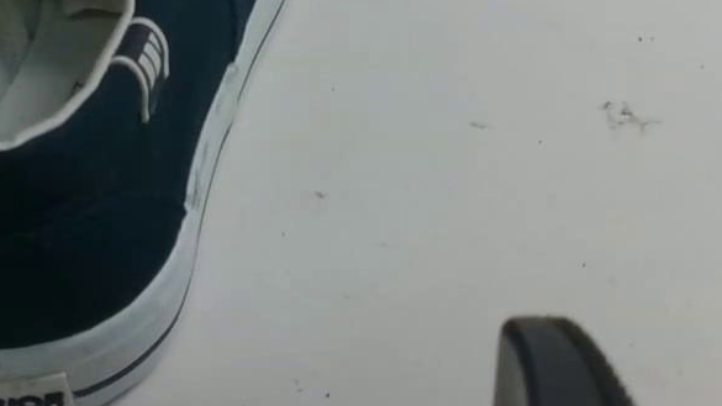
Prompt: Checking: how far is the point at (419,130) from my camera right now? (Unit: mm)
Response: 264 millimeters

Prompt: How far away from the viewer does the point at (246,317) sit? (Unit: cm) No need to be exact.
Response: 23 centimeters

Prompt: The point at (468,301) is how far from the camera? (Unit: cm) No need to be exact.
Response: 24 centimeters

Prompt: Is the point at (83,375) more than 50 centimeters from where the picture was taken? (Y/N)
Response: N

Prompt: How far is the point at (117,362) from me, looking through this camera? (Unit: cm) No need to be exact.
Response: 21 centimeters

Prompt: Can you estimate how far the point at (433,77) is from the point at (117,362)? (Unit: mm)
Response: 110 millimeters

